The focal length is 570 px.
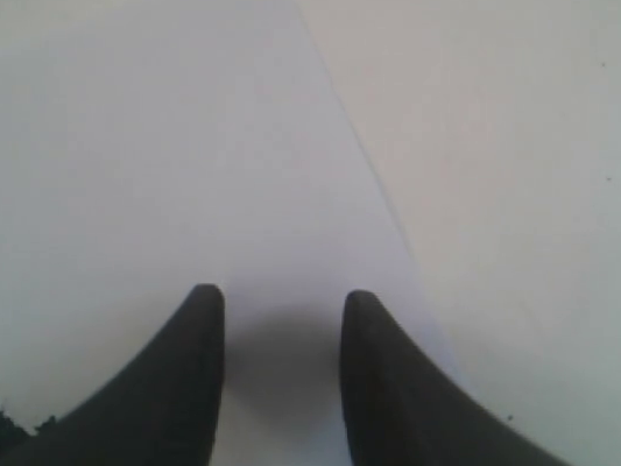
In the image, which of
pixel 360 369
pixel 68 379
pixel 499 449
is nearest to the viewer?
pixel 499 449

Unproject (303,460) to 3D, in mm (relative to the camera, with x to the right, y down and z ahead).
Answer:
(-2, 50, 128)

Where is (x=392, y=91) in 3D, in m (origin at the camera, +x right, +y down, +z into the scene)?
(0.020, -0.035, 0.141)

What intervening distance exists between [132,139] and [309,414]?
0.251 ft

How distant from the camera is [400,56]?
142 mm

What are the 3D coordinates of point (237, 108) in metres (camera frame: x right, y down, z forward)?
(-0.018, -0.030, 0.139)

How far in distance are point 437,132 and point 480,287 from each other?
0.04 m

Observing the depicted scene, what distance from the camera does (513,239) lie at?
136mm

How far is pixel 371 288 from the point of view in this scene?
134mm

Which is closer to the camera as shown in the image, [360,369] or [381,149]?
[360,369]

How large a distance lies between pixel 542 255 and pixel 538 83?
0.04 m

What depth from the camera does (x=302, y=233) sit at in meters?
0.14

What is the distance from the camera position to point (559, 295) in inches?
5.28

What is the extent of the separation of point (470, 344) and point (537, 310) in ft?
0.06

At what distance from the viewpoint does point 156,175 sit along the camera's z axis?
136mm

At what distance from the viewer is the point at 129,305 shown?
0.13 m

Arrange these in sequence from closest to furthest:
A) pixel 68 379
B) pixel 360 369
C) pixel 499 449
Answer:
1. pixel 499 449
2. pixel 360 369
3. pixel 68 379

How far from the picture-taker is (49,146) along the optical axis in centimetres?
13.7

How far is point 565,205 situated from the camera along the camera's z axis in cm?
13.7

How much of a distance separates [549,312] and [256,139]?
78 mm

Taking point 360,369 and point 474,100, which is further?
point 474,100

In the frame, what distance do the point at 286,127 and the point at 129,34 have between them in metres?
0.05

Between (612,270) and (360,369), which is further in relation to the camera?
(612,270)
